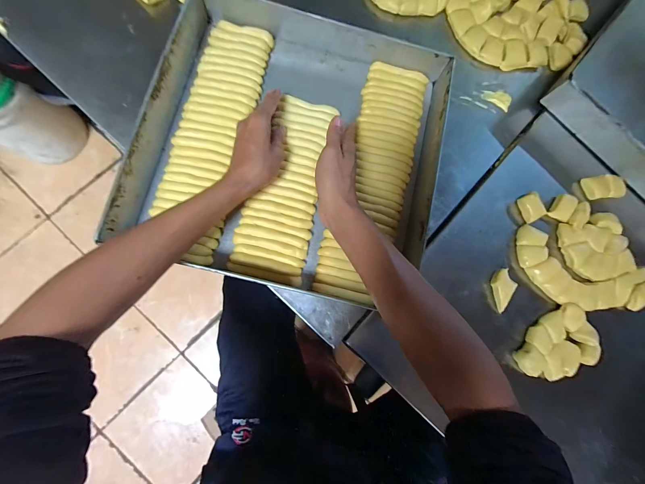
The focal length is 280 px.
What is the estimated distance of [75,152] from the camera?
4.037ft

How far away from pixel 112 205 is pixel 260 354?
1.104ft

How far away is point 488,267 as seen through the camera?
45.1 centimetres

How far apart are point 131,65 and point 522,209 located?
0.675m

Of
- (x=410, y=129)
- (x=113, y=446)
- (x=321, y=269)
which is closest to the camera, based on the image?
(x=321, y=269)

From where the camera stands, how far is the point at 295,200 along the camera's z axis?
42.6 centimetres

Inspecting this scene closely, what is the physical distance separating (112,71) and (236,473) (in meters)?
0.672

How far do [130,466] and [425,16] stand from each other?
171.7 cm

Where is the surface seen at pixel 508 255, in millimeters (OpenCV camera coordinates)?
(306, 22, 460)

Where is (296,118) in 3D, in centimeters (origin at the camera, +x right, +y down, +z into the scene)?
(-4.2, -19.6, 44.4)

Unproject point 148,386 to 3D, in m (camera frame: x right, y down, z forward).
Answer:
(-0.709, 0.592, 1.143)

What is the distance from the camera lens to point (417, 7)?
501 millimetres

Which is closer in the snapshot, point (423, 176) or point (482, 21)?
point (423, 176)

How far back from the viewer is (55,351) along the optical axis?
21.6 centimetres

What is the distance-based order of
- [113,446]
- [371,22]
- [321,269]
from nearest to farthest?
1. [321,269]
2. [371,22]
3. [113,446]

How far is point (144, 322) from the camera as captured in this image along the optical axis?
116.4cm

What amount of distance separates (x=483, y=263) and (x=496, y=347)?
0.135 metres

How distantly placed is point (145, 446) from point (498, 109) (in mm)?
1597

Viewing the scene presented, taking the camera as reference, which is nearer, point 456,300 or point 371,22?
point 456,300

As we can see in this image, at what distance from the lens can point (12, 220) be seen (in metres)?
1.200

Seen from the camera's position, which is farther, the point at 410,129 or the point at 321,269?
the point at 410,129

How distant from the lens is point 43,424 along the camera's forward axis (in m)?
0.203

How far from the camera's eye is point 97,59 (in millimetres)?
445
